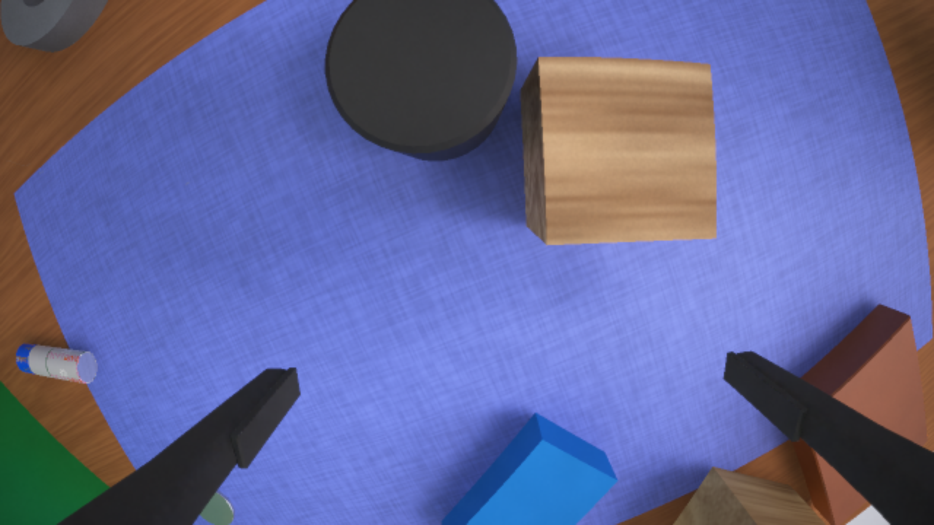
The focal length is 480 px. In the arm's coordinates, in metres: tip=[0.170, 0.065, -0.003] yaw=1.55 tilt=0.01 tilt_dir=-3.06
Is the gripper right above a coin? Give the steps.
Coin: pixel (219, 511)
Going straight down, the gripper lands at: (506, 320)
Gap right in the picture ~ -0.127 m
Gap up in the picture ~ -0.091 m
Picture right, in the arm's axes = (cos(yaw), sin(yaw)) = (cos(1.55), sin(1.55)) = (0.021, 1.000)
Picture up, in the arm's axes = (-sin(yaw), cos(yaw)) = (-1.000, 0.021)
Move = gap right * picture right + gap up * picture up = -0.127 * (0.021, 1.000) + (-0.091) * (-1.000, 0.021) = (0.088, -0.129) m
New position = tip + move = (0.170, 0.065) + (0.088, -0.129) = (0.258, -0.064) m
Length of the move = sqrt(0.088**2 + (-0.129)**2) = 0.156 m
Lined up (within 0.02 m)? 0.156 >= 0.02, so no
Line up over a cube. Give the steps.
Cube: pixel (619, 150)
Going straight down, the gripper lands at: (506, 320)
Gap right in the picture ~ 0.024 m
Gap up in the picture ~ 0.054 m
Picture right, in the arm's axes = (cos(yaw), sin(yaw)) = (cos(1.55), sin(1.55)) = (0.021, 1.000)
Picture up, in the arm's axes = (-sin(yaw), cos(yaw)) = (-1.000, 0.021)
Move = gap right * picture right + gap up * picture up = 0.024 * (0.021, 1.000) + 0.054 * (-1.000, 0.021) = (-0.053, 0.025) m
New position = tip + move = (0.170, 0.065) + (-0.053, 0.025) = (0.117, 0.090) m
Length of the move = sqrt((-0.053)**2 + 0.025**2) = 0.059 m
Lined up already (within 0.02 m)? 0.059 >= 0.02, so no
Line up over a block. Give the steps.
Block: pixel (537, 480)
Going straight down, the gripper lands at: (506, 320)
Gap right in the picture ~ 0.009 m
Gap up in the picture ~ -0.053 m
Picture right, in the arm's axes = (cos(yaw), sin(yaw)) = (cos(1.55), sin(1.55)) = (0.021, 1.000)
Picture up, in the arm's axes = (-sin(yaw), cos(yaw)) = (-1.000, 0.021)
Move = gap right * picture right + gap up * picture up = 0.009 * (0.021, 1.000) + (-0.053) * (-1.000, 0.021) = (0.053, 0.008) m
New position = tip + move = (0.170, 0.065) + (0.053, 0.008) = (0.223, 0.073) m
Length of the move = sqrt(0.053**2 + 0.008**2) = 0.054 m
Lined up already (within 0.02 m)? 0.054 >= 0.02, so no
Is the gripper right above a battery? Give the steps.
Battery: pixel (57, 362)
Going straight down, the gripper lands at: (506, 320)
Gap right in the picture ~ -0.194 m
Gap up in the picture ~ -0.018 m
Picture right, in the arm's axes = (cos(yaw), sin(yaw)) = (cos(1.55), sin(1.55)) = (0.021, 1.000)
Picture up, in the arm's axes = (-sin(yaw), cos(yaw)) = (-1.000, 0.021)
Move = gap right * picture right + gap up * picture up = -0.194 * (0.021, 1.000) + (-0.018) * (-1.000, 0.021) = (0.014, -0.194) m
New position = tip + move = (0.170, 0.065) + (0.014, -0.194) = (0.184, -0.129) m
Length of the move = sqrt(0.014**2 + (-0.194)**2) = 0.195 m
Lined up (within 0.02 m)? 0.195 >= 0.02, so no
